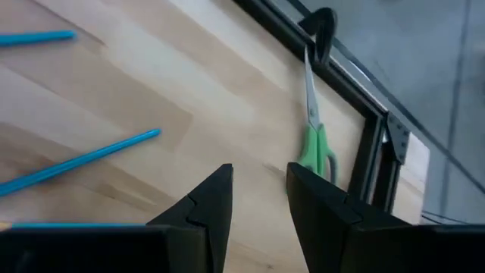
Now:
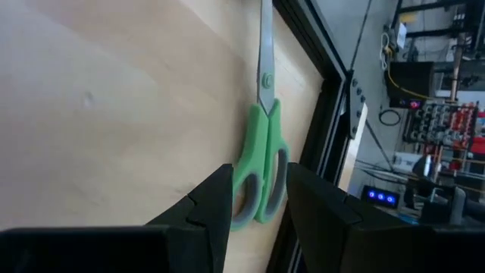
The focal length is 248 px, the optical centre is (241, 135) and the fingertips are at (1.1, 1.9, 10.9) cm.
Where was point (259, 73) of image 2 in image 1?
[308, 108]
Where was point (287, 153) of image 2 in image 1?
[335, 160]
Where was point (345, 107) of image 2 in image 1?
[387, 137]
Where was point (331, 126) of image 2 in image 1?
[373, 148]
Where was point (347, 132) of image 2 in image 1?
[393, 157]
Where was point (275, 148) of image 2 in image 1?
[324, 152]
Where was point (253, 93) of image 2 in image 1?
[306, 120]
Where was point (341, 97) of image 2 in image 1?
[380, 129]
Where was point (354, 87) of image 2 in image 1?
[392, 123]
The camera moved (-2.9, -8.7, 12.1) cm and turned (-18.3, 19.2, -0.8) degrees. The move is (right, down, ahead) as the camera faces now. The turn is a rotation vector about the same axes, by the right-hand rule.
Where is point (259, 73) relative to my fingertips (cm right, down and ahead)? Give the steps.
In image 1: (308, 108)
Lens distortion: small
Corrected for the turn = (308, 108) rotated by (18.3, -19.2, 0.8) degrees = (226, 24)
Shift in y = 24 - 73 = -49 px
Pixels from centre = 24 - 135 = -111 px
Depth = (focal length * move down - pixels from centre * move ahead) / shift = (248 * (-8.7) - (-111) * 12.1) / (-49) = (-2157.6 - (-1343.1)) / (-49) = -814.5 / (-49) = 16.6 cm
Right of the camera = (x - centre x) * depth / focal length = (259 - 241) * 16.6 / 248 = 1.2 cm
Down from the camera = (y - centre y) * depth / focal length = (73 - 135) * 16.6 / 248 = -4.2 cm
From the fingertips = (right, down, depth) - fingertips = (1.2, -4.2, 16.6) - (1.1, 1.9, 10.9) = (0.1, -6.1, 5.7) cm
If I closed now, would that point be between the fingertips? no
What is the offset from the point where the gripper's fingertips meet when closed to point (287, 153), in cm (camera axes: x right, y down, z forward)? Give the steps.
In image 1: (335, 160)
Lens distortion: small
Corrected for the turn = (335, 160) rotated by (18.3, -19.2, 0.8) degrees = (248, 81)
Shift in y = 81 - 153 = -72 px
Pixels from centre = 81 - 135 = -54 px
Depth = (focal length * move down - pixels from centre * move ahead) / shift = (248 * (-8.7) - (-54) * 12.1) / (-72) = (-2157.6 - (-653.4)) / (-72) = -1504.2 / (-72) = 20.9 cm
Right of the camera = (x - centre x) * depth / focal length = (287 - 241) * 20.9 / 248 = 3.9 cm
Down from the camera = (y - centre y) * depth / focal length = (153 - 135) * 20.9 / 248 = 1.5 cm
From the fingertips = (right, down, depth) - fingertips = (3.9, 1.5, 20.9) - (1.1, 1.9, 10.9) = (2.8, -0.4, 10.0) cm
If I closed now, would that point be between the fingertips? no
